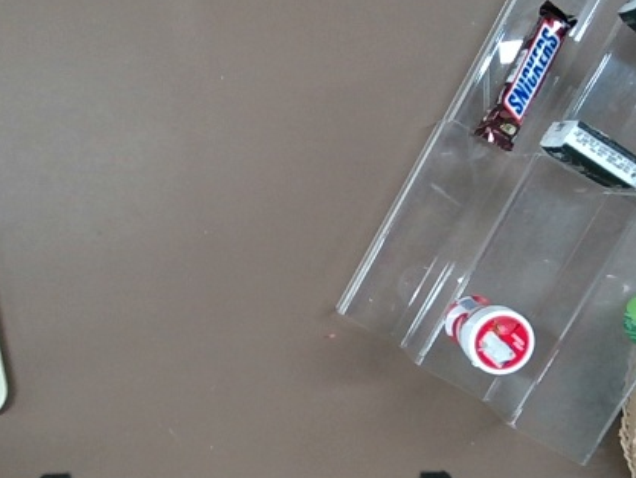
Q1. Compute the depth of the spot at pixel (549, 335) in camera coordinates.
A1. The spot at pixel (549, 335) sits about 0.555 m away.

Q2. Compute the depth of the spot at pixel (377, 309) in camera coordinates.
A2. The spot at pixel (377, 309) sits about 0.619 m away.

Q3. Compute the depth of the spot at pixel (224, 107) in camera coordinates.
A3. The spot at pixel (224, 107) sits about 0.602 m away.

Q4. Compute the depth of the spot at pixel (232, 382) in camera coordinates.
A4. The spot at pixel (232, 382) sits about 0.622 m away.

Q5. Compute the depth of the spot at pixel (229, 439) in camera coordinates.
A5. The spot at pixel (229, 439) sits about 0.626 m away.

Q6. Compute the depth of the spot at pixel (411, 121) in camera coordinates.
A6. The spot at pixel (411, 121) sits about 0.607 m away.

